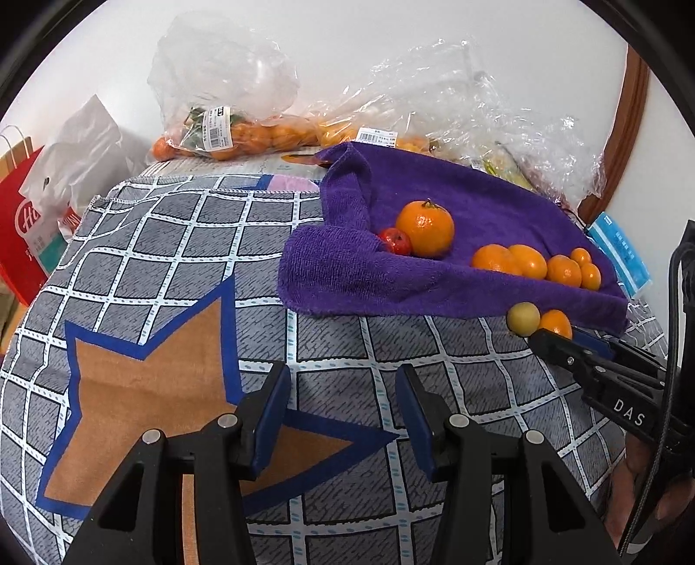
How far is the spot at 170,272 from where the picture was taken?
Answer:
15.0 cm
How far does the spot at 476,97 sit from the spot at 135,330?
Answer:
51.7 cm
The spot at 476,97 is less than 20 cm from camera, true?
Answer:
no
